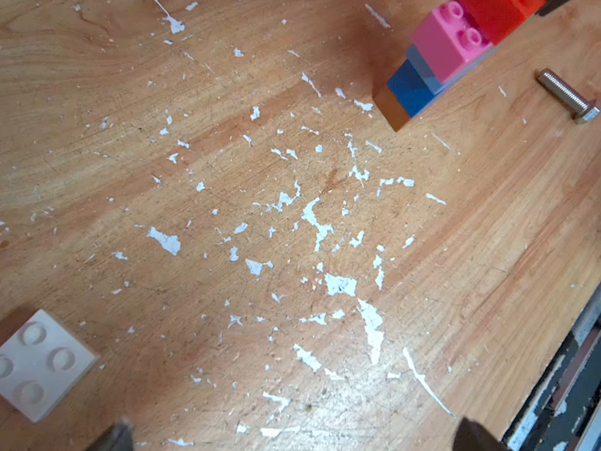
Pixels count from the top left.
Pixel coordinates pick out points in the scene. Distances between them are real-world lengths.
Measure pixel (273,167) to pixel (7,372), straight line.
Answer:
17.1 centimetres
What is the direct line distance between pixel (140,437) and pixel (136,25)?
Answer:
23.1 centimetres
i need the depth for pixel (47,430)
Answer:
16.4 centimetres
What's the front-to-back distance from pixel (7,372) to pixel (273,167), relative to the camera?
Answer:
9.7 centimetres
How much distance separates the camera from pixel (140,437)?
Answer:
17.6 centimetres
Work out how far pixel (208,256) is from the camera's viewpoint.
Answer:
21.3 centimetres
